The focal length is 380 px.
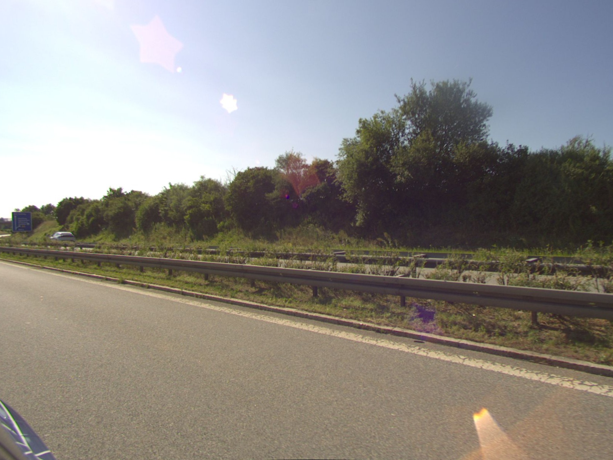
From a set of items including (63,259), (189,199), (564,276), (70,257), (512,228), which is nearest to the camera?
(564,276)

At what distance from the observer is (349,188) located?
2675cm

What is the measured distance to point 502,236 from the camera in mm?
21180

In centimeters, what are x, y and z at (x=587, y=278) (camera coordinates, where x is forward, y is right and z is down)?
(478, 358, 60)

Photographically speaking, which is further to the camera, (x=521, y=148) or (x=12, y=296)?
(x=521, y=148)

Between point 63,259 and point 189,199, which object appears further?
point 189,199

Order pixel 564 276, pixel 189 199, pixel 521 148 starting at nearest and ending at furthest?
pixel 564 276 → pixel 521 148 → pixel 189 199

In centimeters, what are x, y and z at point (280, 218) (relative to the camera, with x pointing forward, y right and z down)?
(3694, -250, -107)

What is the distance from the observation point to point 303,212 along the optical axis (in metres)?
35.8

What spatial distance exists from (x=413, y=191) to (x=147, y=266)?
18975 millimetres

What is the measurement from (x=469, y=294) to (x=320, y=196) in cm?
2594

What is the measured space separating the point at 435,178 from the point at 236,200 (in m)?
21.0

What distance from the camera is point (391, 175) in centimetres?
2491

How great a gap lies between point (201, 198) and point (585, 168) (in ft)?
124

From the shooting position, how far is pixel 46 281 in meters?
12.8

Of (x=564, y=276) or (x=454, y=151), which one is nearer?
(x=564, y=276)

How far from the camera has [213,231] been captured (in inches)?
1628

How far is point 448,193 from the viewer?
2529 centimetres

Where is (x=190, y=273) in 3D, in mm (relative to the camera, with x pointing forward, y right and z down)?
(11254, -3378, 1242)

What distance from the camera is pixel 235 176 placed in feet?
132

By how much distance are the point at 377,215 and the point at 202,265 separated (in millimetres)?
20654

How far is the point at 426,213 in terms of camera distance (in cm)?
2609

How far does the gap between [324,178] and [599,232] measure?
19.4 metres
